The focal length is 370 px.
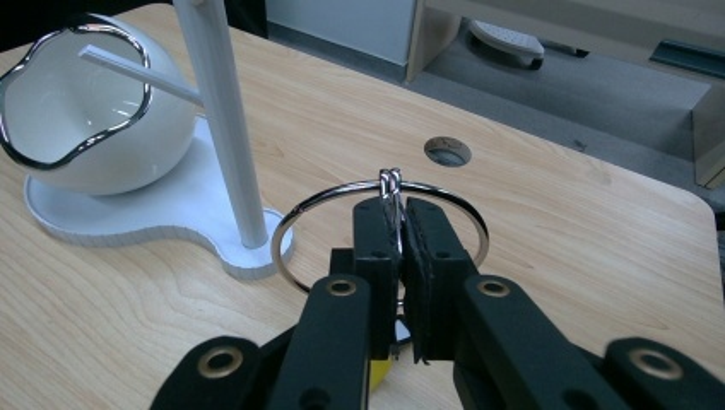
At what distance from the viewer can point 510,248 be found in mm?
308

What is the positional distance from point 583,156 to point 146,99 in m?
0.413

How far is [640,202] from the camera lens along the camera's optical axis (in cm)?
35.4

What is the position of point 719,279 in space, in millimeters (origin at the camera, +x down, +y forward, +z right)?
(61, 300, 290)

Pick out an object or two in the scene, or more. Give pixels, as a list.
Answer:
- key ring (300, 212)

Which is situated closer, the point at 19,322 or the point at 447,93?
the point at 19,322

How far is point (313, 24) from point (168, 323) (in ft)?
5.459

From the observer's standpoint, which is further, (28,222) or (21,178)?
(21,178)

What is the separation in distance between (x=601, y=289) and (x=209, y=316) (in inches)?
11.47

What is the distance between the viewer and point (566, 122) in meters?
1.466

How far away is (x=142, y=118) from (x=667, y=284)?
0.412 meters

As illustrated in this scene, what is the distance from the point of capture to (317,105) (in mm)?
431

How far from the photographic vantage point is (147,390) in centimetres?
22.0

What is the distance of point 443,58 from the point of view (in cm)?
175.4

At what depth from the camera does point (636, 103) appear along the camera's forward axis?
160.9 centimetres

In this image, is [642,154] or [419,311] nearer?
[419,311]

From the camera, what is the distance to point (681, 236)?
329 mm

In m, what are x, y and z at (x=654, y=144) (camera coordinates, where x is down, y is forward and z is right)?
(-0.230, 1.409, 1.117)
